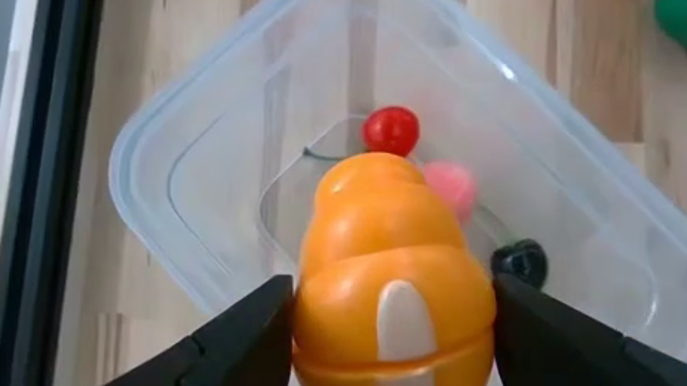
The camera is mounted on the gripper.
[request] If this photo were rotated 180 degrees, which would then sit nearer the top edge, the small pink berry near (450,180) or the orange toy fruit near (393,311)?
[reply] The orange toy fruit
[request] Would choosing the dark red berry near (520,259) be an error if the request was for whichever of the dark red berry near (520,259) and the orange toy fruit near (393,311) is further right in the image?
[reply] No
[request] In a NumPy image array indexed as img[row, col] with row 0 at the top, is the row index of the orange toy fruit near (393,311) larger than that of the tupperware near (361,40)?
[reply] Yes
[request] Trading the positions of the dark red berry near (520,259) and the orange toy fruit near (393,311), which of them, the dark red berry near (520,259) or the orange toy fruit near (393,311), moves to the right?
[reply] The orange toy fruit
